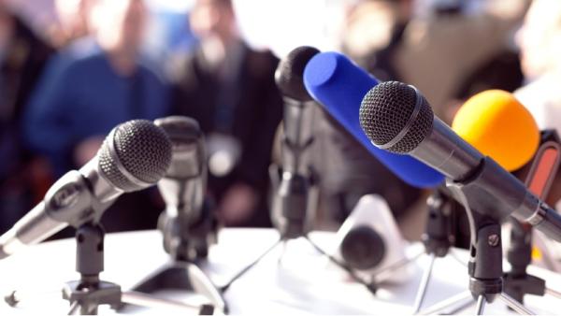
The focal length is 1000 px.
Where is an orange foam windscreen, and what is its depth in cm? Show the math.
Position in the image: (498, 128)
Edges: (464, 104), (534, 153)
Size in pixels = sqrt((534 - 464)**2 + (153 - 104)**2) = 85 px
Physical size ~ 8.1 cm
Depth = focal length * physical size / size in pixels = 1000 * 8.1 / 85 = 95.3 cm
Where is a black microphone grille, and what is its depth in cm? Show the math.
Position in the image: (395, 117)
Edges: (366, 93), (424, 138)
Size in pixels = sqrt((424 - 366)**2 + (138 - 93)**2) = 73 px
Physical size ~ 5.8 cm
Depth = focal length * physical size / size in pixels = 1000 * 5.8 / 73 = 79.5 cm
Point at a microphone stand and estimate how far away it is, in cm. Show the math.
Position in the image: (295, 221)
Edges: (280, 168), (368, 290)
Size in pixels = sqrt((368 - 280)**2 + (290 - 168)**2) = 150 px
Physical size ~ 16.6 cm
Depth = focal length * physical size / size in pixels = 1000 * 16.6 / 150 = 110.7 cm
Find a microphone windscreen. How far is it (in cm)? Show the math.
Position in the image: (345, 108)
Edges: (313, 58), (424, 187)
Size in pixels = sqrt((424 - 313)**2 + (187 - 58)**2) = 170 px
Physical size ~ 15.7 cm
Depth = focal length * physical size / size in pixels = 1000 * 15.7 / 170 = 92.4 cm
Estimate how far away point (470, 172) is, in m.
0.855
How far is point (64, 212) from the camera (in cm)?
91.9
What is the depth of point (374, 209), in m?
1.134
